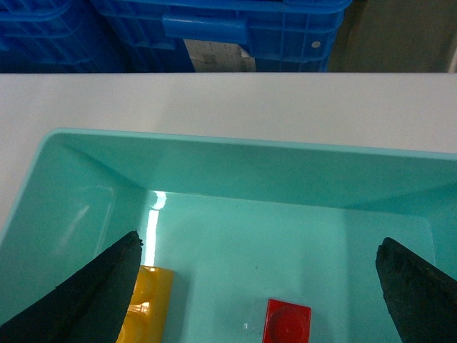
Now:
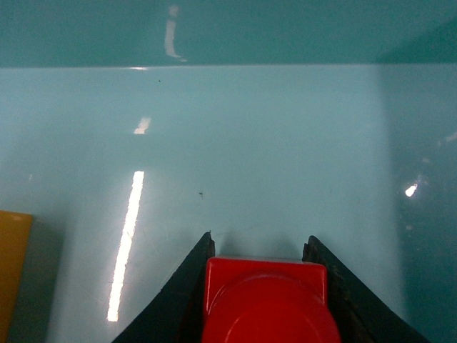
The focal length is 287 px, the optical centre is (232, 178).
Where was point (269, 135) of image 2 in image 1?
[289, 240]
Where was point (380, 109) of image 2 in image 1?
[343, 232]
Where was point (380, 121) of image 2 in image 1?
[343, 238]
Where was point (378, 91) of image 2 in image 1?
[343, 223]
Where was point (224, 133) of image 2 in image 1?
[267, 237]
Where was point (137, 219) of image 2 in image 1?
[225, 277]
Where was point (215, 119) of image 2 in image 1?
[263, 230]
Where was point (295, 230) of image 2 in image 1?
[299, 289]
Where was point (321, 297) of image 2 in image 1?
on the gripper
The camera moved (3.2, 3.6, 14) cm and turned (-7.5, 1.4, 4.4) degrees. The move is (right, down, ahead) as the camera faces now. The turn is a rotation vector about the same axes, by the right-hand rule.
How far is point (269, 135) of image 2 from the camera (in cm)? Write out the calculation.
Same point in image 1: (289, 240)
Lens distortion: small
With the camera's turn undone = (289, 240) rotated by (7.5, -1.4, -4.4) degrees = (284, 197)
Parallax in y = 197 − 135 = 62 px
Pixels from centre = 197 − 178 = 19 px
Depth = (focal length × move down − pixels from centre × move ahead) ÷ parallax = (287 × 3.6 − 19 × 14) ÷ 62 = (1033.2 − 266) ÷ 62 = 767.2 ÷ 62 = 12.4 cm
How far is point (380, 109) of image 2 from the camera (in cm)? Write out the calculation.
Same point in image 1: (343, 232)
Lens distortion: small
With the camera's turn undone = (343, 232) rotated by (7.5, -1.4, -4.4) degrees = (336, 185)
Parallax in y = 185 − 109 = 76 px
Pixels from centre = 185 − 178 = 7 px
Depth = (focal length × move down − pixels from centre × move ahead) ÷ parallax = (287 × 3.6 − 7 × 14) ÷ 76 = (1033.2 − 98) ÷ 76 = 935.2 ÷ 76 = 12.3 cm
